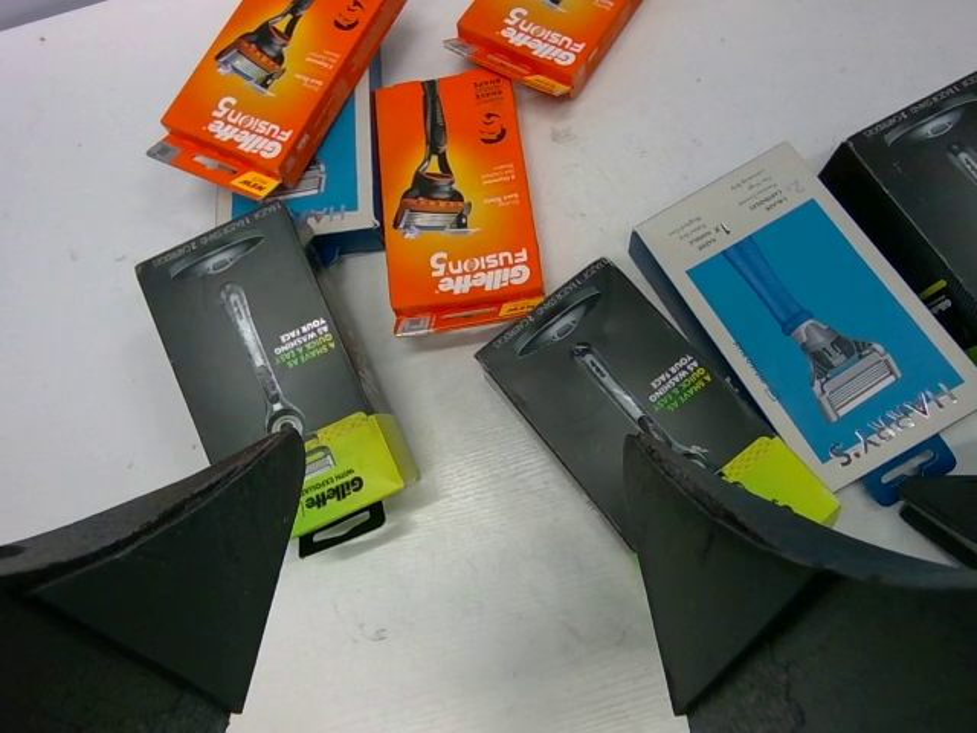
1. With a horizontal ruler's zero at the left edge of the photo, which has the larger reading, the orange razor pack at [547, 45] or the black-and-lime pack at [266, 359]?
the orange razor pack
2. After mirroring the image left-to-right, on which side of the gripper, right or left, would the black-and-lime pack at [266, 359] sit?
right
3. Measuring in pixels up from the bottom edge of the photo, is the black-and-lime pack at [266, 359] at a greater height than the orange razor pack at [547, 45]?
no
